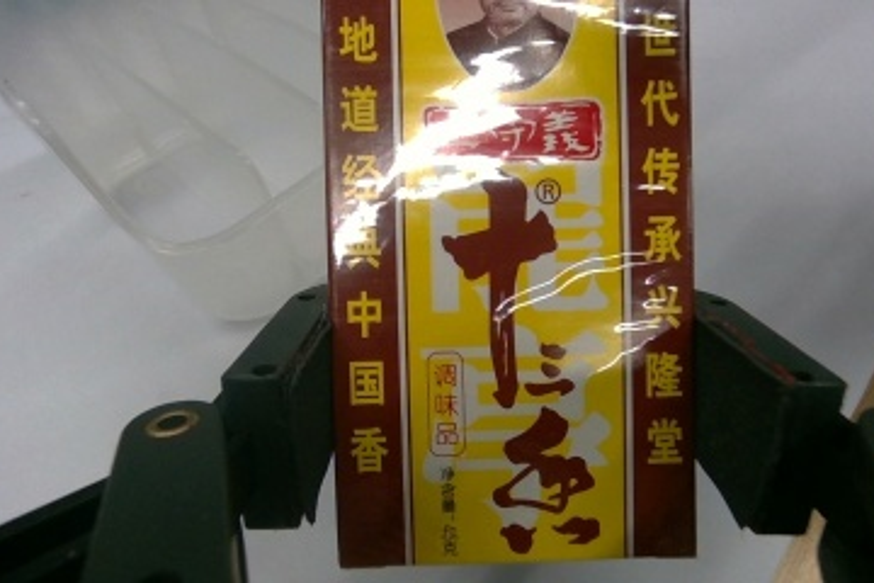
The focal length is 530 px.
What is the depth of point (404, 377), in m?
0.075
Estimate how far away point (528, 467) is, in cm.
7.6
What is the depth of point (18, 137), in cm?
27.1
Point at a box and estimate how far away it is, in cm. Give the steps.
Pixel: (508, 103)
Edges: (330, 283), (690, 277)
Size in pixels = sqrt((690 - 330)^2 + (283 - 277)^2) = 360 px
True size: about 5.1 cm
Distance = focal length * true size / size in pixels = 530 * 5.1 / 360 = 7.5 cm
